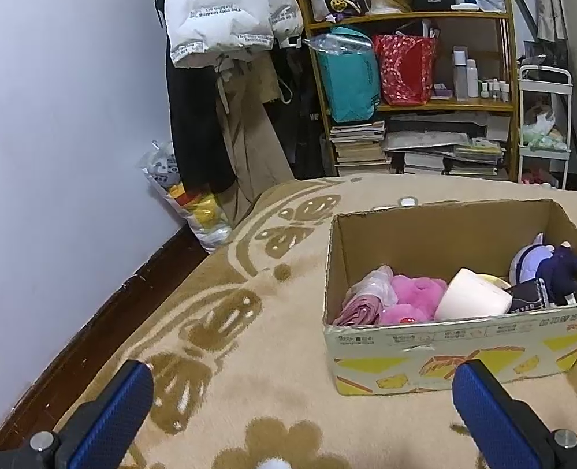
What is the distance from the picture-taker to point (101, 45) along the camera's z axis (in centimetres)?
98.7

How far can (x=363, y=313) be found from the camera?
0.866ft

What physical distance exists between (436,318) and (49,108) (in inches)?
45.65

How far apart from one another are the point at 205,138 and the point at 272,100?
279mm

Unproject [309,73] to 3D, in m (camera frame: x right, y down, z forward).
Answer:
(0.072, -0.606, 1.240)

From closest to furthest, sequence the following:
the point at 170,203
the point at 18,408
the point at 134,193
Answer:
the point at 18,408 < the point at 134,193 < the point at 170,203

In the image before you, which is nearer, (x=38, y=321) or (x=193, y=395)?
(x=193, y=395)

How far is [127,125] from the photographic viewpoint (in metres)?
1.141

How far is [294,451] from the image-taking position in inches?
10.53

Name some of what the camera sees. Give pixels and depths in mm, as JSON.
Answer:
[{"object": "cream roll", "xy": [473, 295], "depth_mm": 239}, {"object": "tan flowered blanket", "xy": [286, 461], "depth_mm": 259}, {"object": "purple doll", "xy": [548, 265], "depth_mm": 264}, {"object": "pink plush toy", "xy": [416, 294], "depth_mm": 297}, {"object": "open cardboard box", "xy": [459, 346], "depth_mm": 237}]

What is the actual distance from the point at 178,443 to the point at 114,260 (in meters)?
1.019

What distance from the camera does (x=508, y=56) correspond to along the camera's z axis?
930 millimetres

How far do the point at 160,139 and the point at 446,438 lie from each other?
4.308 feet

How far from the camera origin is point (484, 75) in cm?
108.9

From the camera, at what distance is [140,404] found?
89 mm

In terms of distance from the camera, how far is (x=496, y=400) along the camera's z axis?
0.239ft

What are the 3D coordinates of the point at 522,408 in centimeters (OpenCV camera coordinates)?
(5.8, 4.2, 6.6)

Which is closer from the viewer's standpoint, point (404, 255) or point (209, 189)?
point (404, 255)
